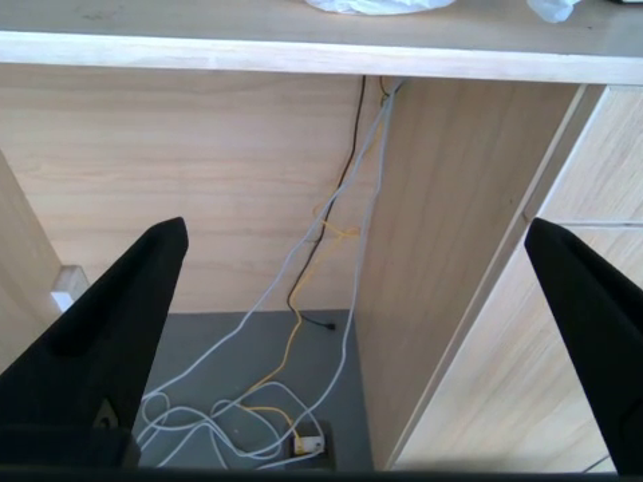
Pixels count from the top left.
**Question:** So is the spot at (x=394, y=320) further from the camera than 40 cm, would you say? True or false?
**Answer:** true

**Question:** So is the spot at (x=398, y=107) further from the camera than 100 cm, would you say? True or false?
**Answer:** false

**Question:** So is the spot at (x=24, y=133) further from the camera than 190 cm, would you say? True or false?
**Answer:** false

**Question:** So is the spot at (x=74, y=244) further from the camera than 300 cm, would you say? True or false?
**Answer:** false

**Question:** So is the spot at (x=636, y=172) further from the camera than 20 cm, would you say? True or false?
**Answer:** true

**Question:** So is the spot at (x=138, y=205) further from the camera than 50 cm, would you say? True or false?
**Answer:** true

**Question:** the spot at (x=178, y=383) further than 50 cm from cam
True or false?
**Answer:** true

